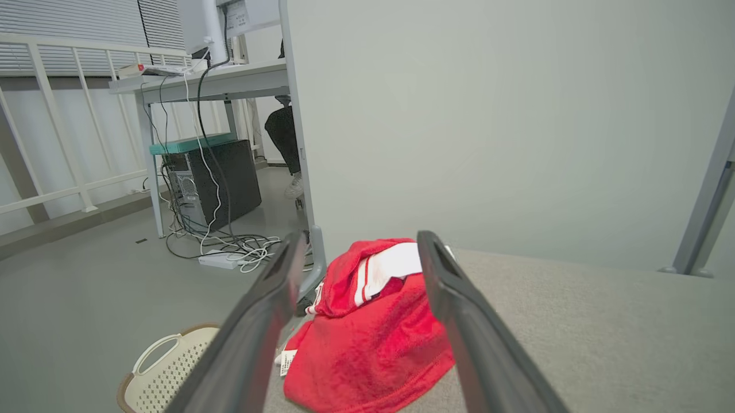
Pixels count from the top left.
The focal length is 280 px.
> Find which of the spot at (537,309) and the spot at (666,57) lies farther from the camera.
the spot at (666,57)
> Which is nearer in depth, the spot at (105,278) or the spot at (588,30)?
the spot at (588,30)
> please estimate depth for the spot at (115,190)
approximately 70.2 inches
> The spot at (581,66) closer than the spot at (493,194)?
yes
